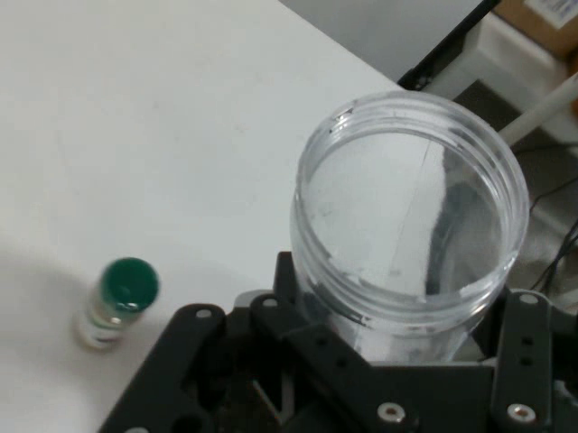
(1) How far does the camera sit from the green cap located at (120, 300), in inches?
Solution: 13.4 inches.
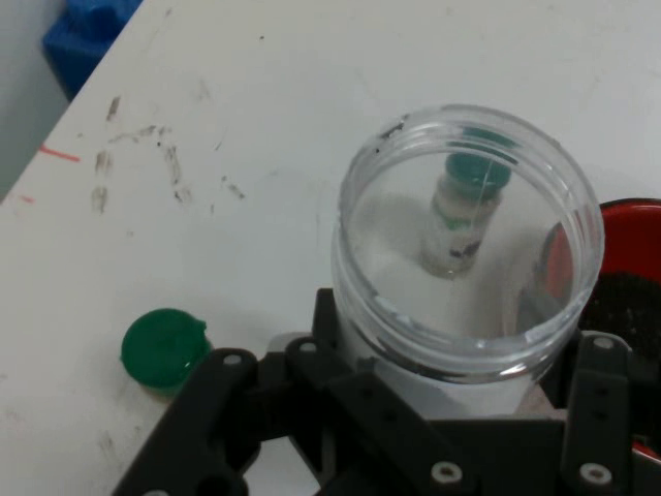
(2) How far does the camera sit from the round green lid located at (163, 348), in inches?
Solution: 10.8 inches.
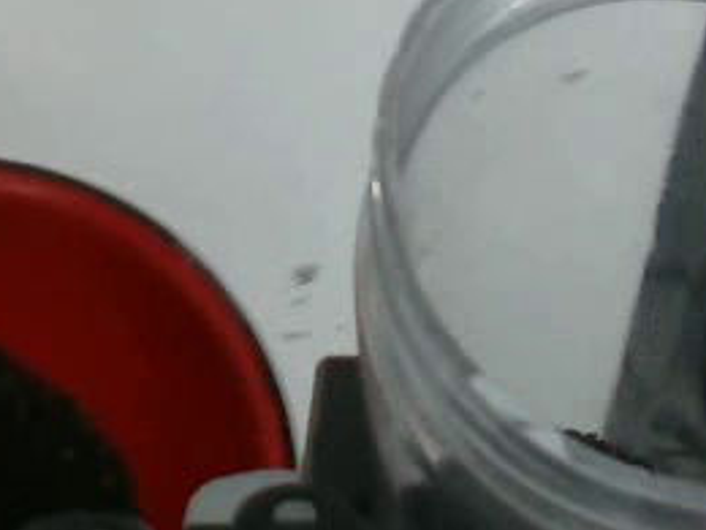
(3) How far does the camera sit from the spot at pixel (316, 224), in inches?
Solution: 19.8 inches.
